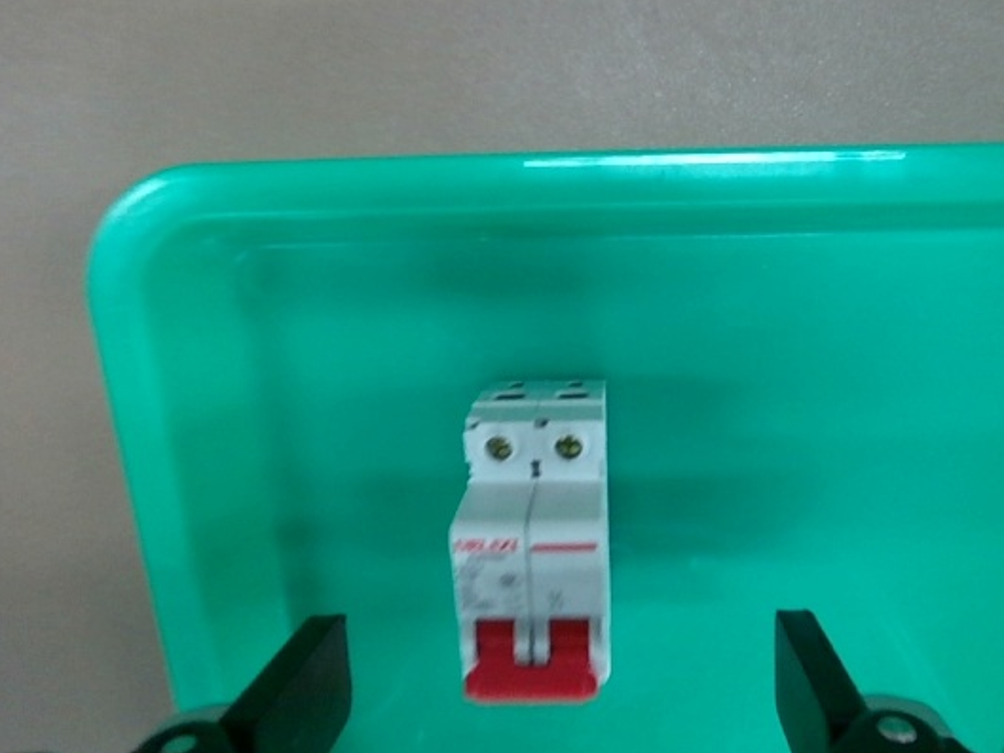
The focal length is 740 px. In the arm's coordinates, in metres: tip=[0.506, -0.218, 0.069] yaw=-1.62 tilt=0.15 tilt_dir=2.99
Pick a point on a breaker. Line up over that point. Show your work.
Breaker: at (532, 522)
Where the gripper would land: (565, 593)
Gap right in the picture ≈ -0.009 m
Gap up in the picture ≈ 0.017 m
Picture right, in the arm's axes = (cos(yaw), sin(yaw)) = (cos(-1.62), sin(-1.62)) = (-0.049, -0.999)
Picture up, in the arm's axes = (-sin(yaw), cos(yaw)) = (0.999, -0.049)
Move = gap right * picture right + gap up * picture up = -0.009 * (-0.049, -0.999) + 0.017 * (0.999, -0.049) = (0.017, 0.008) m
Target = tip + move = (0.506, -0.218) + (0.017, 0.008) = (0.523, -0.210) m
Length of the move = sqrt(0.017^2 + 0.008^2) = 0.019 m
Lined up to begin with (within 0.02 m)? 0.019 < 0.02, so yes
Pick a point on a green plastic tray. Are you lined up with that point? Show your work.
Green plastic tray: at (906, 374)
Where the gripper would land: (565, 593)
Gap right in the picture ≈ 0.099 m
Gap up in the picture ≈ 0.037 m
Picture right, in the arm's axes = (cos(yaw), sin(yaw)) = (cos(-1.62), sin(-1.62)) = (-0.049, -0.999)
Picture up, in the arm's axes = (-sin(yaw), cos(yaw)) = (0.999, -0.049)
Move = gap right * picture right + gap up * picture up = 0.099 * (-0.049, -0.999) + 0.037 * (0.999, -0.049) = (0.032, -0.101) m
Target = tip + move = (0.506, -0.218) + (0.032, -0.101) = (0.538, -0.319) m
Length of the move = sqrt(0.032^2 + (-0.101)^2) = 0.106 m
Lined up (within 0.02 m)? 0.106 >= 0.02, so no
